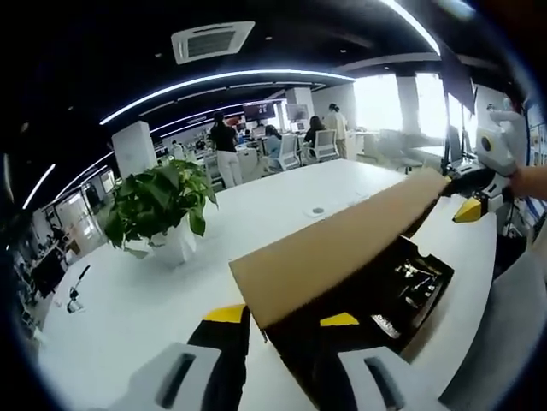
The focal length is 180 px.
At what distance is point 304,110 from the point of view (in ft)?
10.99

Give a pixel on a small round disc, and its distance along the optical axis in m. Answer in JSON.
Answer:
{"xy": [318, 210], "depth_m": 0.628}

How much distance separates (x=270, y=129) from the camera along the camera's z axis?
8.662 feet

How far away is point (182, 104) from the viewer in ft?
12.69

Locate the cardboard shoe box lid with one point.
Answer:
(342, 240)

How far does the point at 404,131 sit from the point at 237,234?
4.73 m

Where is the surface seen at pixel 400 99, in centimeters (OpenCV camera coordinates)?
(297.3, -312.5, 297.8)

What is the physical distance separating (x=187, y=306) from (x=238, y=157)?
9.251 feet

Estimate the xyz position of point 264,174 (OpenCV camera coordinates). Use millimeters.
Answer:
(-306, -855, 3009)

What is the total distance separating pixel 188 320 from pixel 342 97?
6199 mm

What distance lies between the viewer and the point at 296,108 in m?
3.25

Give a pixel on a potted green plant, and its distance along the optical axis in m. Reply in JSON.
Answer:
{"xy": [158, 205], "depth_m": 0.344}

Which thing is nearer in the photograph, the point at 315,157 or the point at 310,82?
the point at 315,157

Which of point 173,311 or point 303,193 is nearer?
point 173,311

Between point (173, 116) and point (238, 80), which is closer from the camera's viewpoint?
point (238, 80)

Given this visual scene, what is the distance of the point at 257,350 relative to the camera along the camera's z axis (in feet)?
0.80

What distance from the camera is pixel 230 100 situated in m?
5.06

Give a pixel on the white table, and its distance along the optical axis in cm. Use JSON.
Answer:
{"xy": [145, 300], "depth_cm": 35.3}

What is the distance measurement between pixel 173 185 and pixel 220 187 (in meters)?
2.75

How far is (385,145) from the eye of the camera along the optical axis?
3523 millimetres

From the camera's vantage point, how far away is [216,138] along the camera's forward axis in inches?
93.40

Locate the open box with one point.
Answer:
[432,312]
